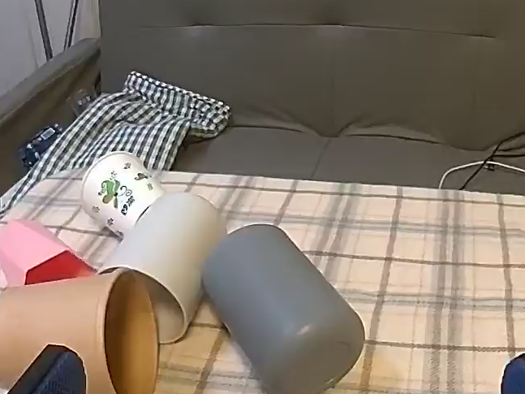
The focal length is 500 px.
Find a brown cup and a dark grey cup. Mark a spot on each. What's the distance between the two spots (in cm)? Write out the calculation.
Brown cup: pixel (118, 341), depth ≈ 31.8 cm
Dark grey cup: pixel (294, 326), depth ≈ 27.2 cm
Difference across the image ≈ 12.3 cm
Depth difference = 31.8 - 27.2 = 4.6 cm
Straight-line distance = √(difference across the image² + depth difference²) = √(12.3² + 4.6²) = 13.1 cm
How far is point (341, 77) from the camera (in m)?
1.007
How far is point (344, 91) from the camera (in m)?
1.015
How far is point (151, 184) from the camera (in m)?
0.410
